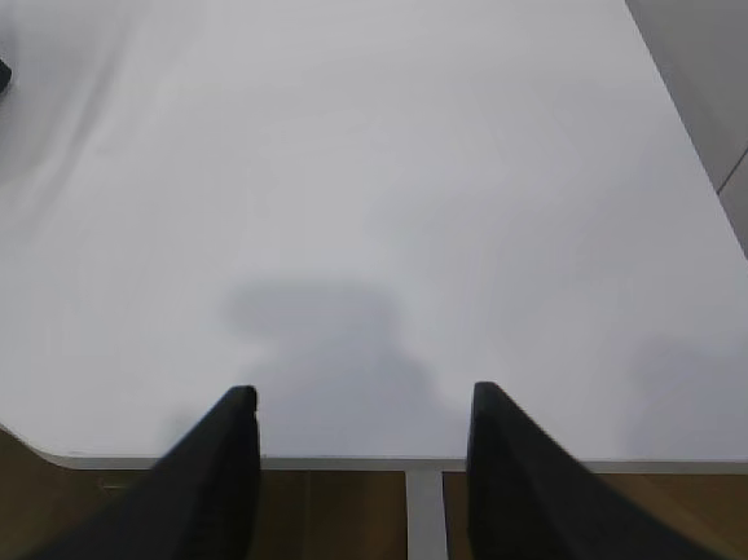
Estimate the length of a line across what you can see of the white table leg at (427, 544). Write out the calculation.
True span ≈ 5.9 cm
Edges: (408, 546), (446, 544)
Span in pixels = √((446 − 408)² + (546 − 544)²) = 38 px
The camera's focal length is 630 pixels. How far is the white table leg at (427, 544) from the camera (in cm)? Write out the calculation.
Depth = focal length × true span ÷ span in pixels = 630 × 5.9 ÷ 38 = 97.8 cm
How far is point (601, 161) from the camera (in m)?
0.438
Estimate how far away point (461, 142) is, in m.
0.441
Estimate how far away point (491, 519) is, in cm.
10.3
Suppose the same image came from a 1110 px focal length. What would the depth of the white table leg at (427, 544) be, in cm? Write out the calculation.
Depth = focal length × true span ÷ span in pixels = 1110 × 5.9 ÷ 38 = 172.3 cm
